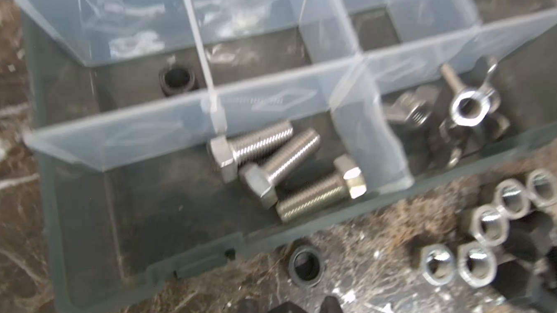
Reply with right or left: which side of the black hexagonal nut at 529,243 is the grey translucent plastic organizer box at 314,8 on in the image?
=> Left
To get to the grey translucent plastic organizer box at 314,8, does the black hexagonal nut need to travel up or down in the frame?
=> Up
